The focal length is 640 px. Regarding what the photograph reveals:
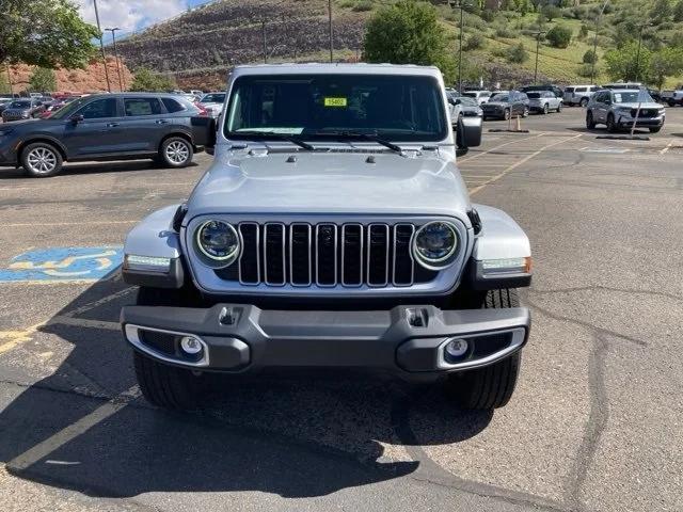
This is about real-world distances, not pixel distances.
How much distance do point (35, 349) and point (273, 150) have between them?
222 centimetres

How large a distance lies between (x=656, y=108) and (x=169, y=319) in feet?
81.2

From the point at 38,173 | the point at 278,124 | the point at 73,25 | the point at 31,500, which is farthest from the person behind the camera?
the point at 73,25

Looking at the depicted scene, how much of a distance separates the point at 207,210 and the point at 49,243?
5535mm

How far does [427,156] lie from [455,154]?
32cm

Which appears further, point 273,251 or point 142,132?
point 142,132

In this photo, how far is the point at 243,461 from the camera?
3.19 meters

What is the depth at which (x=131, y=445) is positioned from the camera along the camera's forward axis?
3316 mm

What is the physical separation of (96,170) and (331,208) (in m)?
13.6

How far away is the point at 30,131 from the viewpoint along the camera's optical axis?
44.2 feet

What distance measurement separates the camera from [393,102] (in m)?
4.41

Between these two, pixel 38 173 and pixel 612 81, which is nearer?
pixel 38 173

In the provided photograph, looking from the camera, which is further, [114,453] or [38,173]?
[38,173]

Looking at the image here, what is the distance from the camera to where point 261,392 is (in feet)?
12.8

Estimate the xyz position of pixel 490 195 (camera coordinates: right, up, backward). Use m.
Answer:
(2.47, 1.00, -10.64)

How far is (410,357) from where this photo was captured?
9.05 ft

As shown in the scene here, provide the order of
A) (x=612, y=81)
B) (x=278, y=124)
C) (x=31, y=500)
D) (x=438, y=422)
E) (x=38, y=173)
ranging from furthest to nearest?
1. (x=612, y=81)
2. (x=38, y=173)
3. (x=278, y=124)
4. (x=438, y=422)
5. (x=31, y=500)

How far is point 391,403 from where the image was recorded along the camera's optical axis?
3.77 metres

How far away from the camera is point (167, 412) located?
364cm

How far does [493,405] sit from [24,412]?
265 cm

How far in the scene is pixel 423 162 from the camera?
3930 mm

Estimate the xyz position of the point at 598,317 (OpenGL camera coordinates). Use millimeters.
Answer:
(2031, -486, -5086)

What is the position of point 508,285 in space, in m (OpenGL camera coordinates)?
(0.80, -0.14, -3.07)
